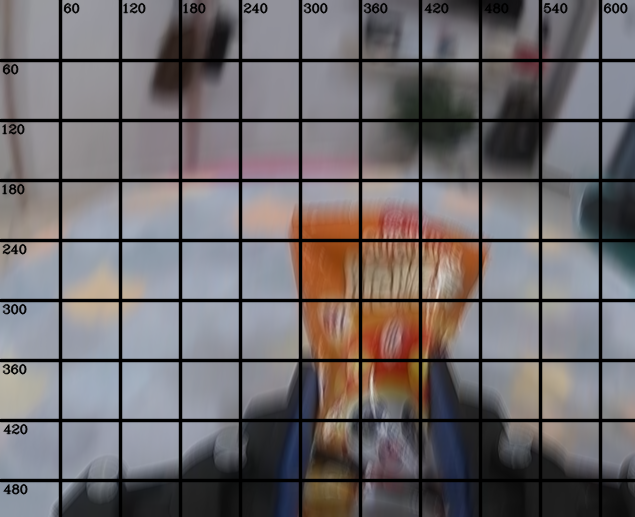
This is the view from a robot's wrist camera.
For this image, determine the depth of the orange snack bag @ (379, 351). 11.2 cm.
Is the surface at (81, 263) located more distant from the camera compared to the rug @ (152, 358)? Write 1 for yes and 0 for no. 1
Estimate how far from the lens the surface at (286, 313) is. 28.1 cm.
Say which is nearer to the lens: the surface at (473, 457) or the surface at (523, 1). The surface at (473, 457).
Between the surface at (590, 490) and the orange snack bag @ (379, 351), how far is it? 6.5 cm.
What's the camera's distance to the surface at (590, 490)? 6.0 cm.
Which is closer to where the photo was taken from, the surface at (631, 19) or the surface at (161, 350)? The surface at (161, 350).
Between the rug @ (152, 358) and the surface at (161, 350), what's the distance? 0.8 cm.
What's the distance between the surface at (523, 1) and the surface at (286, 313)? 235.4 cm.
